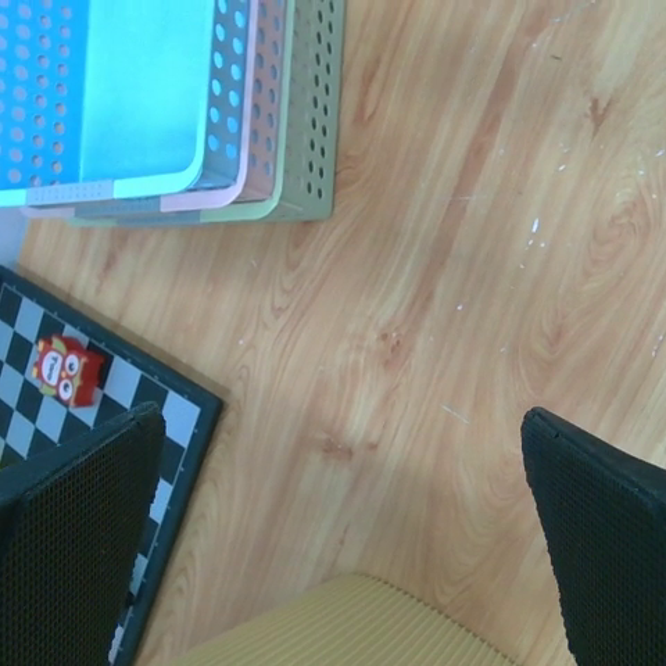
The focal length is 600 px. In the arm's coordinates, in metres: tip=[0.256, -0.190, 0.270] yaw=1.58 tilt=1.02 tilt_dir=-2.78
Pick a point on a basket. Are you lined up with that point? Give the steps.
Basket: pixel (61, 149)
Going straight down, the gripper lands at: (549, 393)
Offset right in the picture ≈ -0.336 m
Offset up in the picture ≈ 0.178 m
Picture right, in the arm's axes = (cos(yaw), sin(yaw)) = (cos(1.58), sin(1.58)) = (-0.009, 1.000)
Picture up, in the arm's axes = (-sin(yaw), cos(yaw)) = (-1.000, -0.009)
Move = offset right × picture right + offset up × picture up = -0.336 × (-0.009, 1.000) + 0.178 × (-1.000, -0.009) = (-0.175, -0.338) m
New position = tip + move = (0.256, -0.190) + (-0.175, -0.338) = (0.081, -0.528) m
Distance to move = √((-0.175)² + (-0.338)²) = 0.381 m
Lined up (within 0.02 m)? 0.381 ≥ 0.02, so no
